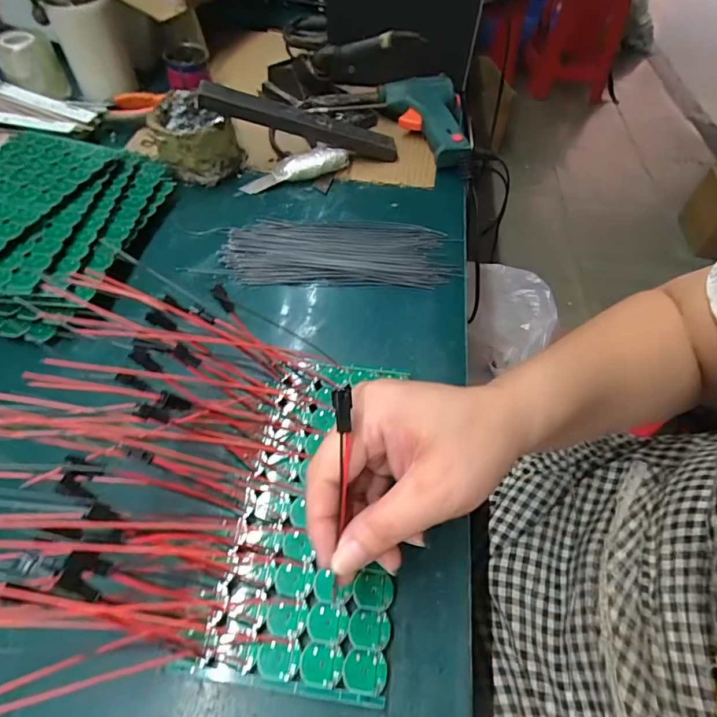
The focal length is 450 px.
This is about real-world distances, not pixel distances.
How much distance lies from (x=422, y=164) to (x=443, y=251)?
0.16 meters

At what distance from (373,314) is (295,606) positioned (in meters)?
0.23

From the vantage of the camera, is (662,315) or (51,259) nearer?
(662,315)

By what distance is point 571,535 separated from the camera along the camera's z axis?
36.1 centimetres

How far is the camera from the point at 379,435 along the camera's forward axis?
20.5 centimetres

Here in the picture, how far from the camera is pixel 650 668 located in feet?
0.85

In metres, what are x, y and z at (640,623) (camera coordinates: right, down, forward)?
(0.170, 0.159, 0.271)

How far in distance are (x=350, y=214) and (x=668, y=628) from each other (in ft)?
1.34

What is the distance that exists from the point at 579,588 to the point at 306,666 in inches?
8.04

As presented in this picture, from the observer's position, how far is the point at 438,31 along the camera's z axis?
70.3cm

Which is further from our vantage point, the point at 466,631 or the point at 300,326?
the point at 300,326

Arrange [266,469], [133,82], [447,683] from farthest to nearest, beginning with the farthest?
[133,82], [266,469], [447,683]

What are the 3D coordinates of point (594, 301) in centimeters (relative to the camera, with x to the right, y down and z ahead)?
(89.2, -21.5, 170.4)

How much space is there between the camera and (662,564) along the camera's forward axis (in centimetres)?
28.3

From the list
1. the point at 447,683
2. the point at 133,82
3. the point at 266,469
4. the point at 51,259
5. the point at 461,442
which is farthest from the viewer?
the point at 133,82

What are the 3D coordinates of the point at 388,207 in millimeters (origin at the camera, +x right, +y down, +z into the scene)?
(32, -160, 479)

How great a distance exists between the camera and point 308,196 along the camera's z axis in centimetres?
49.4

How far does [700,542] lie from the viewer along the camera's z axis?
0.27 meters

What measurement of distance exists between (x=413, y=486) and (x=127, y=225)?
365 millimetres

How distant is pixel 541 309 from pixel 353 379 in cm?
52.4

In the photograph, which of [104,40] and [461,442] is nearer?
[461,442]

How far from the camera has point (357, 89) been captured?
0.64 meters

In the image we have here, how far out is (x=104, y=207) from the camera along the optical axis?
416 mm
